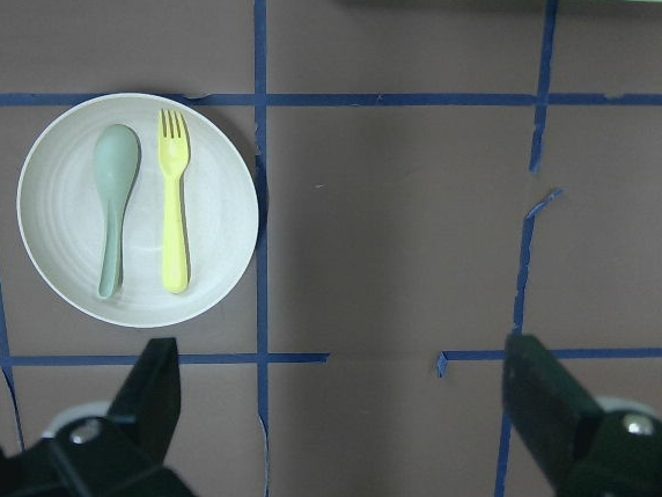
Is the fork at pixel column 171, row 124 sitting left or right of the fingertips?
left
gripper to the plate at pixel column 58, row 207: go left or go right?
left
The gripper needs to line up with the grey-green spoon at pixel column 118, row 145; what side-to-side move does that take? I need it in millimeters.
169 millimeters to the left
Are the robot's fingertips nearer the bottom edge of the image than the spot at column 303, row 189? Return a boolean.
true
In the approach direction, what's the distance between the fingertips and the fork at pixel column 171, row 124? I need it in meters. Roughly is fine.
approximately 0.30 meters
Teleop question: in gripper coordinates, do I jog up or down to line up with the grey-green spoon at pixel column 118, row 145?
up
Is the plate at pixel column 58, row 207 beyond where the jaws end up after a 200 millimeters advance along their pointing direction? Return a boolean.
true
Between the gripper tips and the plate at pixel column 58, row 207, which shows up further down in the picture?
the gripper tips
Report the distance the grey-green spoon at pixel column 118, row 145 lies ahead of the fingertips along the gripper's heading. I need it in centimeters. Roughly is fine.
approximately 30 centimeters
